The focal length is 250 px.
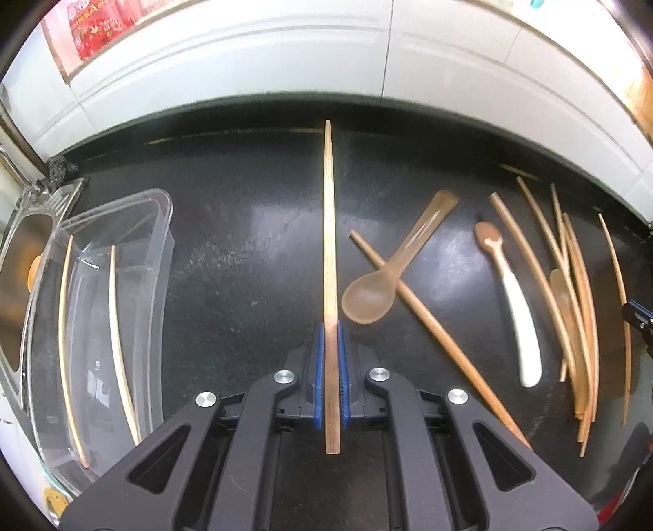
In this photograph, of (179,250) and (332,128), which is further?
(332,128)

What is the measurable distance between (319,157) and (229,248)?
12.2cm

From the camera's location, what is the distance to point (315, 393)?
0.252 ft

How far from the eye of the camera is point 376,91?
0.207 metres

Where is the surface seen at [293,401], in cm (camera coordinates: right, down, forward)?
(-1.1, 4.4, 7.4)

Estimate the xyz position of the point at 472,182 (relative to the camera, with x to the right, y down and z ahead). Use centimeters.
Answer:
(15.0, -8.6, 21.6)

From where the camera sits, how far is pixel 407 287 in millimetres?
170

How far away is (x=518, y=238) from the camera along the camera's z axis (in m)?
0.170

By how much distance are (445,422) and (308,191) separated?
0.194 m

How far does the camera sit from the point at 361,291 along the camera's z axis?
0.172 m

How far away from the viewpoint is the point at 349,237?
0.626 ft

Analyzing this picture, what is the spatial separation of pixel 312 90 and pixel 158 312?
25.4cm

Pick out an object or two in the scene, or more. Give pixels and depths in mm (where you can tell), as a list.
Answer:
- steel sink [25,253]
- clear plastic bin [159,262]
- white-handled spoon [518,319]: 149 mm
- white tiled wall [327,61]: 183 mm
- light wooden chopstick [329,229]: 149 mm
- translucent brown spoon [380,286]: 173 mm

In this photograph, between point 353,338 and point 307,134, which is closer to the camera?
point 353,338

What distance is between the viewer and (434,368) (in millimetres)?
149

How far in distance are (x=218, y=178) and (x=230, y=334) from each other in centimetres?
15.2

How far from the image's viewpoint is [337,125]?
23.9 centimetres

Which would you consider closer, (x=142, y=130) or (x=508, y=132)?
(x=508, y=132)
